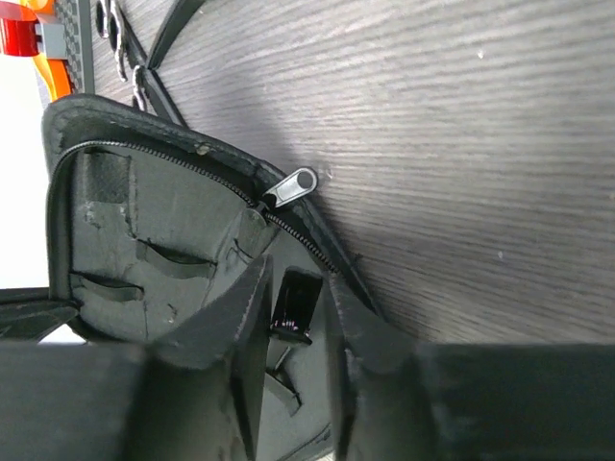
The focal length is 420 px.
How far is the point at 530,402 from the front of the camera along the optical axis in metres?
0.031

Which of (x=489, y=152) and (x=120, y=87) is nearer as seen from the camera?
(x=489, y=152)

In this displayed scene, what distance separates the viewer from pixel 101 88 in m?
0.372

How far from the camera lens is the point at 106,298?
0.253m

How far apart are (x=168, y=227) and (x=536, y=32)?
17.0 centimetres

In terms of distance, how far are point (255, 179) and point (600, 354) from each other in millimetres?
149

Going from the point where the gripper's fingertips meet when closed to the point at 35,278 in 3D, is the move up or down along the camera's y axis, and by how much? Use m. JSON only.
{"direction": "down", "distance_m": 0.069}

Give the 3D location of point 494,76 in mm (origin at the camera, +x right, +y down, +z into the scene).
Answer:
(47, -39, 105)

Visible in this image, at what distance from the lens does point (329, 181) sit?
0.530ft

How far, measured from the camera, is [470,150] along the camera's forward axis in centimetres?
11.4

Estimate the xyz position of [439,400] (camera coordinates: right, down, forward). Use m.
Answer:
(0.014, 0.018, 0.045)

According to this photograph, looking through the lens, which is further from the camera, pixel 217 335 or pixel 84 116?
pixel 84 116

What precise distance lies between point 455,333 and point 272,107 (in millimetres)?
117

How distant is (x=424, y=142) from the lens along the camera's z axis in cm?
12.5

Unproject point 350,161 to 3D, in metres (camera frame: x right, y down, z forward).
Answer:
(0.015, -0.025, 0.151)

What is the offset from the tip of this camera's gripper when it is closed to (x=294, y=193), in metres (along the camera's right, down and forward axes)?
(-0.002, -0.032, 0.013)

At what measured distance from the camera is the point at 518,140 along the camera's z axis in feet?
0.340

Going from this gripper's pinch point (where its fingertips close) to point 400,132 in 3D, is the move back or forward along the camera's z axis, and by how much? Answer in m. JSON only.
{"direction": "back", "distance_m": 0.019}

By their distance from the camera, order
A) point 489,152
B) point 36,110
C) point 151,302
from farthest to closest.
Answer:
point 36,110, point 151,302, point 489,152

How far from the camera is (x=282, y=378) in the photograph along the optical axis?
19.6 centimetres

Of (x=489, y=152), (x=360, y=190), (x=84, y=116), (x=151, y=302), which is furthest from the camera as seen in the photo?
(x=151, y=302)

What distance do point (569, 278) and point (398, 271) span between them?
0.054 metres

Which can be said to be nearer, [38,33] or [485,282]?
[485,282]

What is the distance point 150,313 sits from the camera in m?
0.245

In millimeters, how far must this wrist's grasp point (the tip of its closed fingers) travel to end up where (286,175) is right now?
48

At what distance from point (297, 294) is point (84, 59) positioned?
349mm

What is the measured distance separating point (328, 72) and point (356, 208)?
0.050 m
